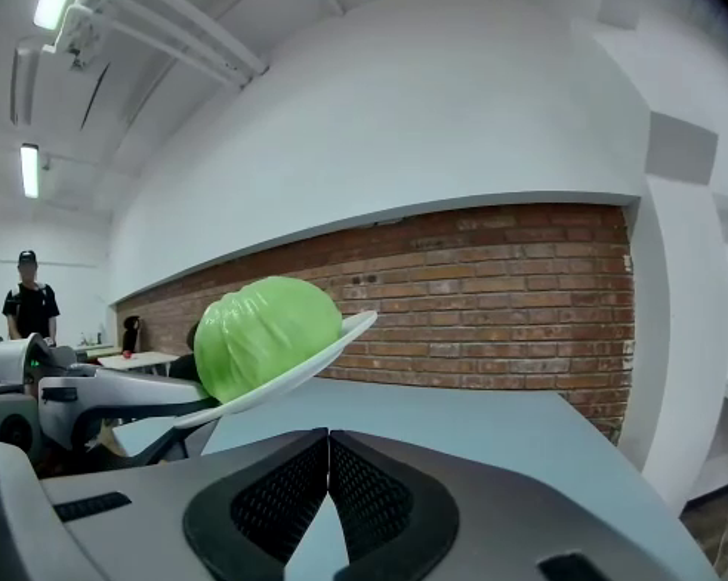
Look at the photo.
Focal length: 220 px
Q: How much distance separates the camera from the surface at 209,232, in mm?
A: Approx. 1146 mm.
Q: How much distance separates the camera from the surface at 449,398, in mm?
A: Approx. 676 mm.
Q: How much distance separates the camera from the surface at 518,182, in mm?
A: Approx. 644 mm.
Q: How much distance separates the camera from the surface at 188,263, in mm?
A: Approx. 1213 mm.
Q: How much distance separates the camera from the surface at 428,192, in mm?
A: Approx. 741 mm.
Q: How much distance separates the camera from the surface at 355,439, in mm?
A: Approx. 87 mm.
